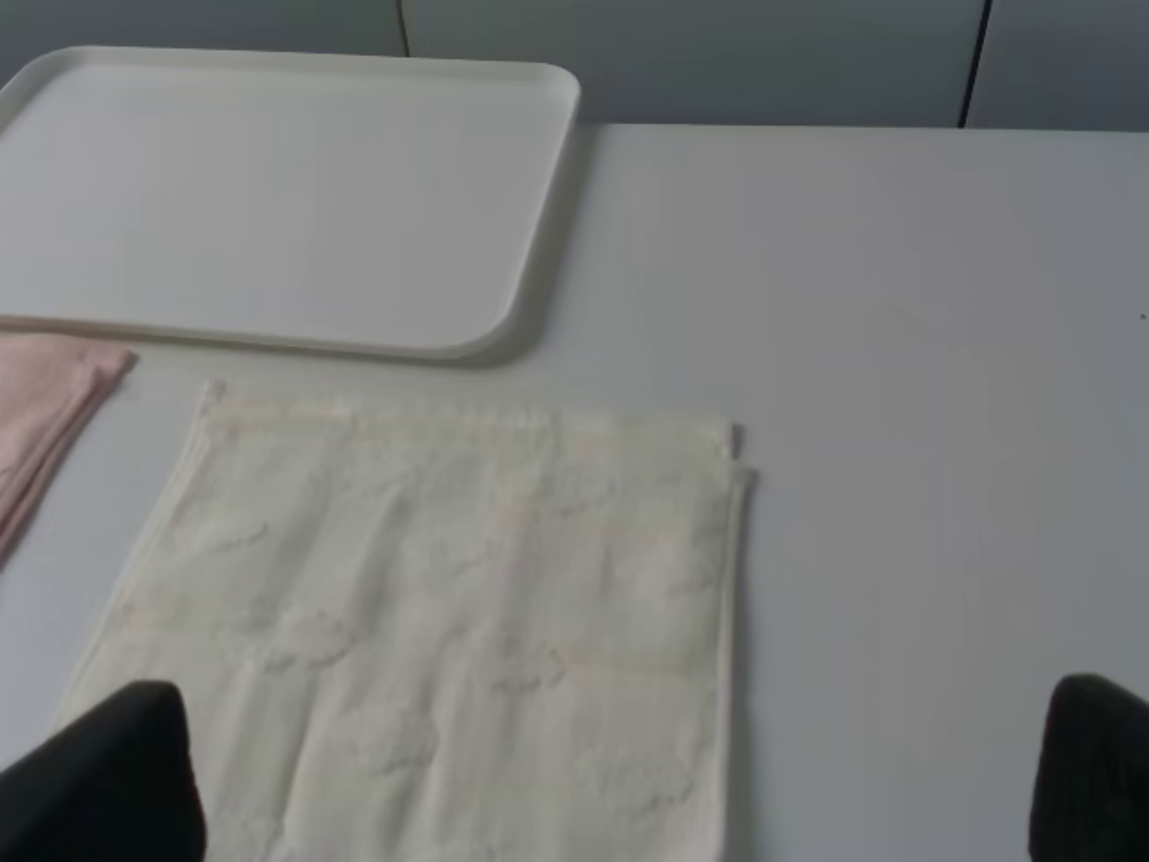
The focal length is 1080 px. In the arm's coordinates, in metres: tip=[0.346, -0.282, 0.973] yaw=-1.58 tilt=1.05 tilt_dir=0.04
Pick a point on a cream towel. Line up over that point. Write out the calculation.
Cream towel: at (449, 620)
Going straight down, the gripper lands: below the picture
Offset right in the picture ≈ -0.073 m
Offset up in the picture ≈ 0.147 m
Picture right, in the arm's axes = (cos(yaw), sin(yaw)) = (cos(-1.58), sin(-1.58)) = (-0.009, -1.000)
Picture up, in the arm's axes = (-sin(yaw), cos(yaw)) = (1.000, -0.009)
Move = offset right × picture right + offset up × picture up = -0.073 × (-0.009, -1.000) + 0.147 × (1.000, -0.009) = (0.148, 0.072) m
Goal = tip + move = (0.346, -0.282) + (0.148, 0.072) = (0.494, -0.210) m
Length of the move = √(0.148² + 0.072²) = 0.165 m
Already lined up (within 0.02 m)? 0.165 ≥ 0.02, so no
